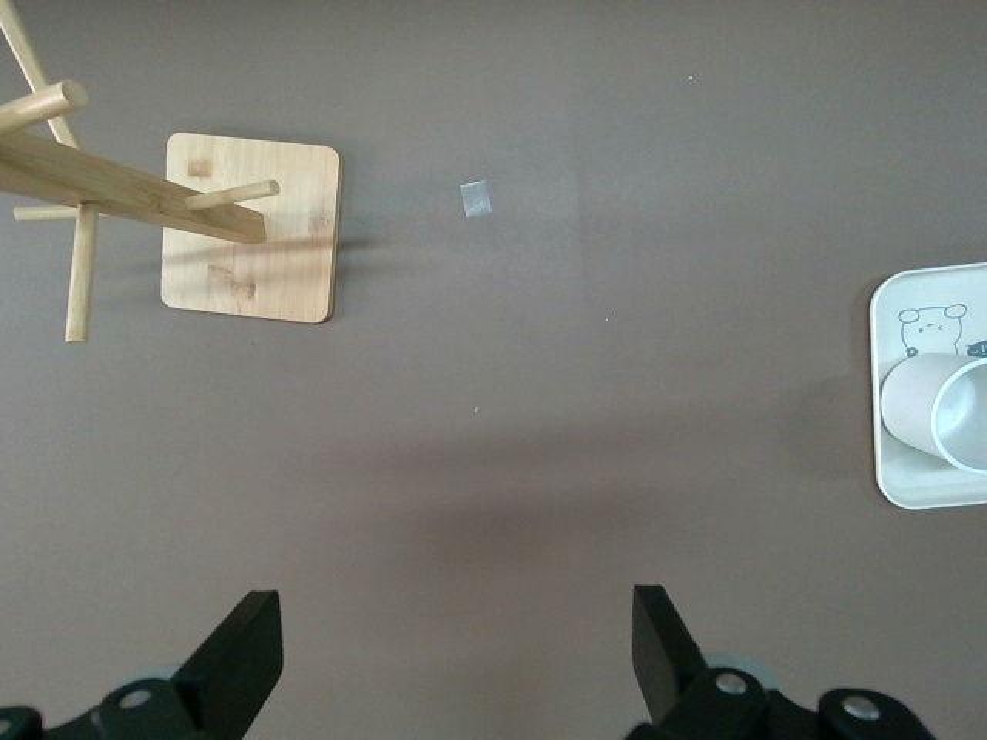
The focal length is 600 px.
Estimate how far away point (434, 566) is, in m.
0.585
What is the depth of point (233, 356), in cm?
57.3
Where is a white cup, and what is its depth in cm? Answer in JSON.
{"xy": [933, 393], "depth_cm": 48.8}
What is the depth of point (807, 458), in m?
0.556
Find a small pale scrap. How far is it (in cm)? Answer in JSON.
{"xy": [474, 191], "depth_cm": 54.5}
